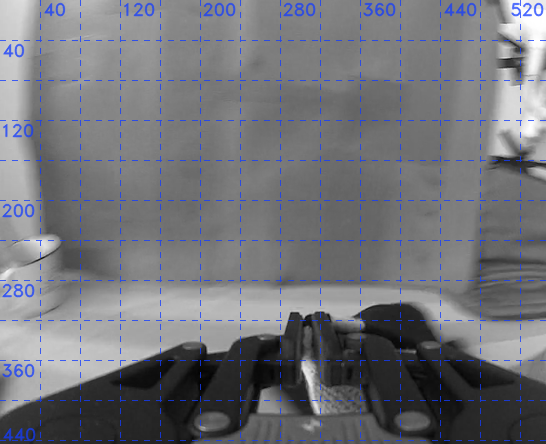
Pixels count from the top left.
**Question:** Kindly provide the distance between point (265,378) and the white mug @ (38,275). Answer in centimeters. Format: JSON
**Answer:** {"result_cm": 45.2}

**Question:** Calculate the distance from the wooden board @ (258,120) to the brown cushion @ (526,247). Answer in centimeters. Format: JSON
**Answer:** {"result_cm": 58.0}

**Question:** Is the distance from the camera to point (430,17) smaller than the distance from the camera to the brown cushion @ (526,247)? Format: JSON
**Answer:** {"result": true}

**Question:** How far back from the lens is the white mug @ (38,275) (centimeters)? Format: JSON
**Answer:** {"result_cm": 39.7}

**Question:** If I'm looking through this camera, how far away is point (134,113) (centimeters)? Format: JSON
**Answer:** {"result_cm": 44.6}

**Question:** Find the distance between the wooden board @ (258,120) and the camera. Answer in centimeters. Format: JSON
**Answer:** {"result_cm": 46.6}

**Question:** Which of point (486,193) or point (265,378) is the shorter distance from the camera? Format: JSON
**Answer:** {"result": "point (265,378)"}

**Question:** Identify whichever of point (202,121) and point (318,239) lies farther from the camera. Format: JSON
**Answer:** {"result": "point (318,239)"}

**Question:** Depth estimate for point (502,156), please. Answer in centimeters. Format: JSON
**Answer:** {"result_cm": 50.6}

